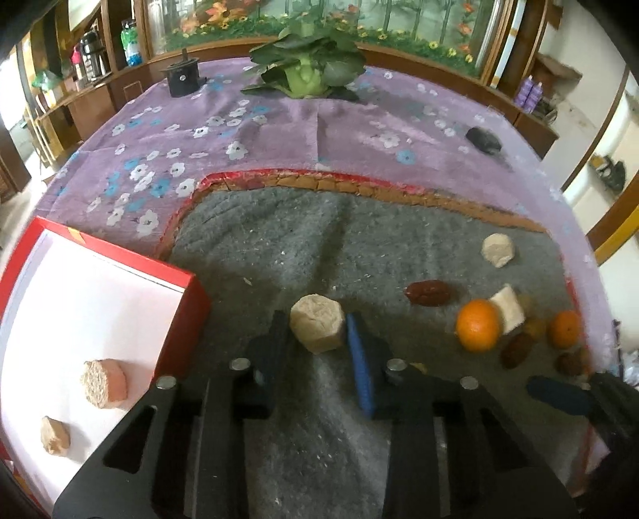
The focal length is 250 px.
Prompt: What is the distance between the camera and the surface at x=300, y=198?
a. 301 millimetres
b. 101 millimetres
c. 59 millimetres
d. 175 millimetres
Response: d

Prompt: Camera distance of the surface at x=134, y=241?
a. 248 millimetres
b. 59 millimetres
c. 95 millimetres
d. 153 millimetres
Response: d

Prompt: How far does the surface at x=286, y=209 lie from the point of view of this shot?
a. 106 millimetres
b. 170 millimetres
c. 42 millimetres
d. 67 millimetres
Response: b

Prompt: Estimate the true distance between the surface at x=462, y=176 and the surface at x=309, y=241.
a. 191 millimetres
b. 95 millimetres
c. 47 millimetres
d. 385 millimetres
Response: a

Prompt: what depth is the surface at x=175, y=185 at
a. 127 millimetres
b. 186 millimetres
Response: b

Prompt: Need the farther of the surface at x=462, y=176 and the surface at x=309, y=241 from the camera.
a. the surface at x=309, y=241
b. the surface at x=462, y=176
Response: b

